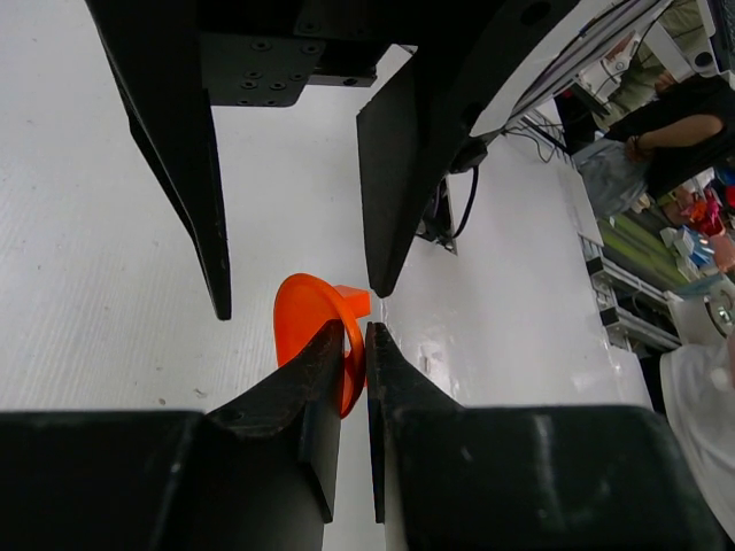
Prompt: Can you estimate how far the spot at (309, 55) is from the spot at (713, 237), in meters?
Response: ~4.866 metres.

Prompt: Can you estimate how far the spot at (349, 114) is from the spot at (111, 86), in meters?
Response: ~0.293 metres.

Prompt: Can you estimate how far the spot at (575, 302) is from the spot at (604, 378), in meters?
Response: ~0.136 metres.

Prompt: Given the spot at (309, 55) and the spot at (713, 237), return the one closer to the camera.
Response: The spot at (309, 55).

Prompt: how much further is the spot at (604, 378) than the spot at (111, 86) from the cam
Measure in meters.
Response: ~0.345 metres.

